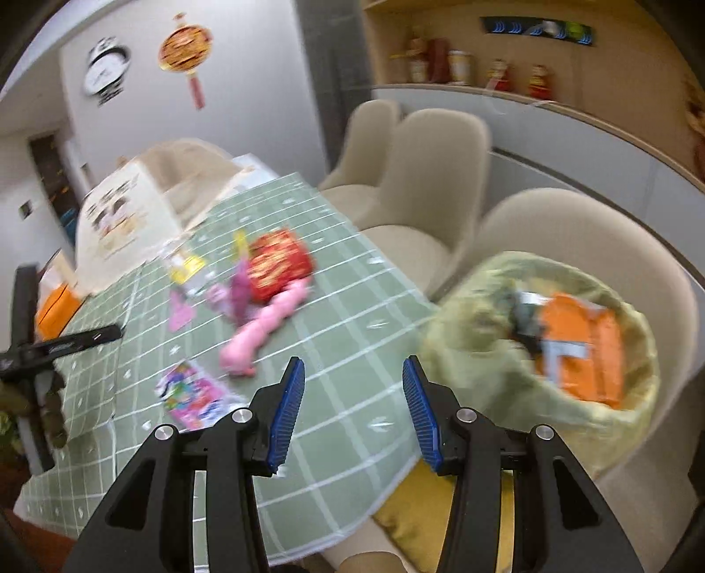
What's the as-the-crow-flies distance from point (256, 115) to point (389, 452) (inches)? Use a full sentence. The vector from point (256, 115) to point (389, 452) has a length of 84.4 inches.
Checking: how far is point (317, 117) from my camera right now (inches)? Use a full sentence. Looking through the camera, point (317, 117) is about 70.3 inches away.
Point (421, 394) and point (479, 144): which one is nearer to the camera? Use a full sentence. For point (421, 394) versus point (479, 144), closer to the camera is point (421, 394).
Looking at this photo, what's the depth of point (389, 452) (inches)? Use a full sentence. Seen from the camera, point (389, 452) lies at a depth of 8.0 inches.
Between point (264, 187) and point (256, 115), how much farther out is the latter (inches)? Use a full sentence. Point (256, 115) sits deeper in the scene than point (264, 187), by 36.9 inches.
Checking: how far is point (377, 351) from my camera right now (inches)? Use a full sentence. The distance from the camera to point (377, 351) is 10.4 inches.
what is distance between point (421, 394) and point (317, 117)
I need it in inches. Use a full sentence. From point (421, 394) to point (317, 117) it is 88.1 inches.
